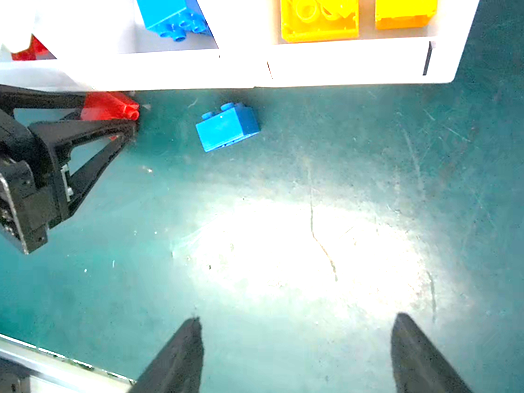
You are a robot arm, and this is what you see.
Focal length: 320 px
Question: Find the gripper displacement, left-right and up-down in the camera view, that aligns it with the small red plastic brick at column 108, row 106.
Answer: Left 0.141 meters, up 0.010 meters

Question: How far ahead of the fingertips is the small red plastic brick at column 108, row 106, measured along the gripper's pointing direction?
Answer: 0.183 meters

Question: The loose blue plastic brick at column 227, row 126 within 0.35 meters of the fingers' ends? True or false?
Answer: True

